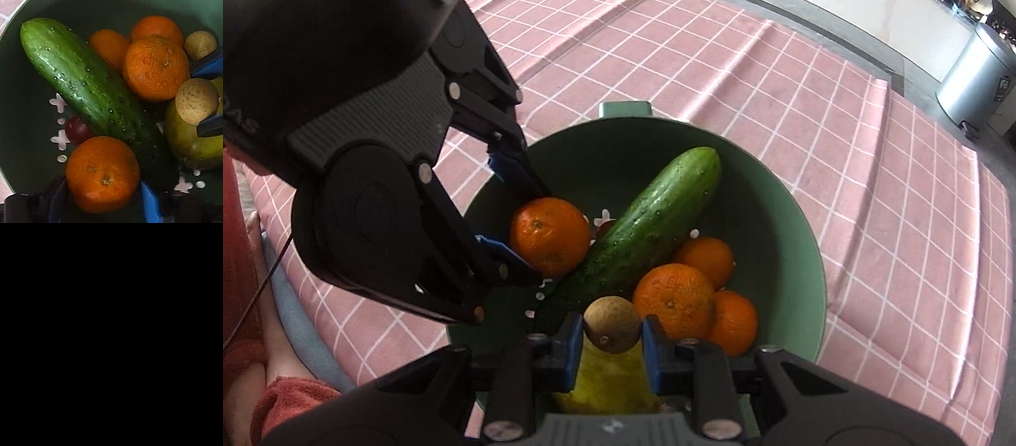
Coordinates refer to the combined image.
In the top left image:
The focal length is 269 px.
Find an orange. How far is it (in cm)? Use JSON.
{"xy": [102, 173], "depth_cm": 14.3}
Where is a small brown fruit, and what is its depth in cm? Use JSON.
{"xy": [201, 45], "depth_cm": 19.4}
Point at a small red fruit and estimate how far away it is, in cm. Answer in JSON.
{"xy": [76, 128], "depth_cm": 19.7}
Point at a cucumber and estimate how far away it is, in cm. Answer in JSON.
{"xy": [80, 80], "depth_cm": 15.9}
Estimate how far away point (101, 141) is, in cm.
15.4
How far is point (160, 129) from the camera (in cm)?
18.6
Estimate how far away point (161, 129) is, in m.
0.186
